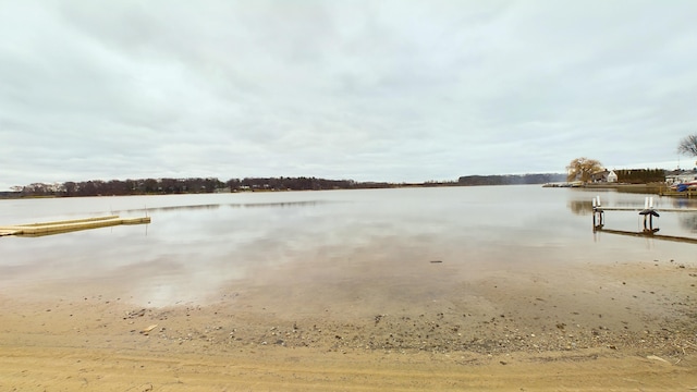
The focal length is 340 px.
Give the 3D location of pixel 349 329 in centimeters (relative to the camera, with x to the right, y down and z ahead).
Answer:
(1, 240, 614)

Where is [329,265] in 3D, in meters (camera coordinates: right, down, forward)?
(-0.67, 2.44, 12.05)

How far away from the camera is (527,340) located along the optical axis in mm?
5387

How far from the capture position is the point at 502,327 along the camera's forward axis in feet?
19.8

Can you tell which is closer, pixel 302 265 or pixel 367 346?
pixel 367 346

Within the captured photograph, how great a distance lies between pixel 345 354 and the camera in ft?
16.5

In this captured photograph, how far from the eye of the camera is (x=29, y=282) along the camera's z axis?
10.5 meters

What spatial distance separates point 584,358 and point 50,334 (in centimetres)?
859

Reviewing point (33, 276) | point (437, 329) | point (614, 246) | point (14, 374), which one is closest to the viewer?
point (14, 374)

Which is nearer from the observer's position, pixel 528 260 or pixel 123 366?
pixel 123 366

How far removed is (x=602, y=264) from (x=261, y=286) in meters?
11.0

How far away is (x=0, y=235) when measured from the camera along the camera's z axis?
76.7ft

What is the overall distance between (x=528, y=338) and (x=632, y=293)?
172 inches

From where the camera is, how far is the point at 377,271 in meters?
10.9

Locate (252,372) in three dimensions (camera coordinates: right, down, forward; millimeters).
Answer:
(-1248, 2291, 4422)

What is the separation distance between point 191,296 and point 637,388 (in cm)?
858

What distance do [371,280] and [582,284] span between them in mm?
5427

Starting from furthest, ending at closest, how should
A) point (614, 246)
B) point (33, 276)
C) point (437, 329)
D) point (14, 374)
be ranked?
1. point (614, 246)
2. point (33, 276)
3. point (437, 329)
4. point (14, 374)

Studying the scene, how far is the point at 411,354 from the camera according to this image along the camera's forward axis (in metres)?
4.99

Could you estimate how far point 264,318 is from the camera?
682cm

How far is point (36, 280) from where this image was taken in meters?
10.8

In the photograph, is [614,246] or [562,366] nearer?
[562,366]

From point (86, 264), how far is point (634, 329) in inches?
662
